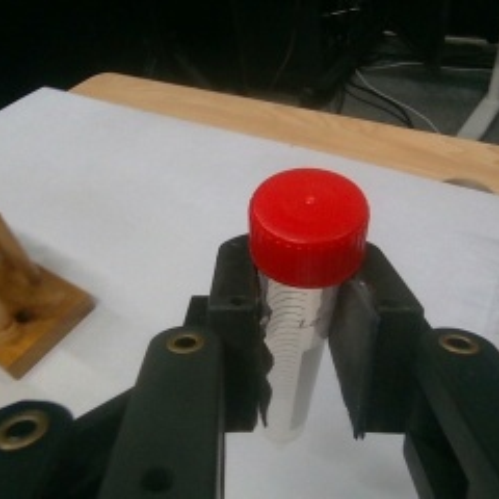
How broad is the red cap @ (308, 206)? 0.017 meters.
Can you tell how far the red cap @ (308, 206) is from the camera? 0.070 meters.
